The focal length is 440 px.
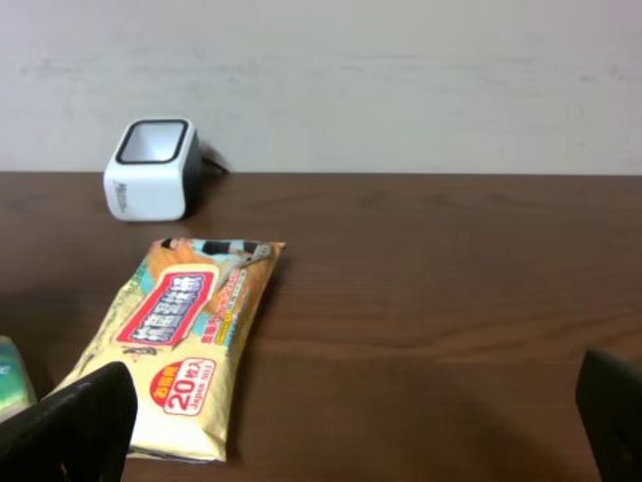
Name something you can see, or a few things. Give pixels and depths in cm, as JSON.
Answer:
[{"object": "wet-wipe pack", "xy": [185, 334], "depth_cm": 29.1}, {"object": "scanner", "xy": [153, 166], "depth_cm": 48.2}]

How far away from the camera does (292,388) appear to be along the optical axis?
0.966ft

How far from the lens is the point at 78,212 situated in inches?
21.28

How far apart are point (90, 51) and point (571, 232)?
612 mm

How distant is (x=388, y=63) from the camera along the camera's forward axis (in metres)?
0.53

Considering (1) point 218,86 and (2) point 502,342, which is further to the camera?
(1) point 218,86

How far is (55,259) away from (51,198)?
0.540ft

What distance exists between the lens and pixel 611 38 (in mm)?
483

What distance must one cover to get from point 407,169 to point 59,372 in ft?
1.49

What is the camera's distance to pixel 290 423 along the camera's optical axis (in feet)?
0.89

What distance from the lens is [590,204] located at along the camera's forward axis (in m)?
0.49

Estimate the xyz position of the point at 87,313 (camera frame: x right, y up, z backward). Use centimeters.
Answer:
(-19.5, -6.1, -37.5)

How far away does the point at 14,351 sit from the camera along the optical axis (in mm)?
305

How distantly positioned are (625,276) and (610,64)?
28.4 centimetres

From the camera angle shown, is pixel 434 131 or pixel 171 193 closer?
pixel 171 193

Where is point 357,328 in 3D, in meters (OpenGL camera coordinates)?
(0.029, -0.069, -0.340)

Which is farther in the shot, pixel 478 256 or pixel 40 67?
pixel 40 67

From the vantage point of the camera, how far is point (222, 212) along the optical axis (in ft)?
1.72
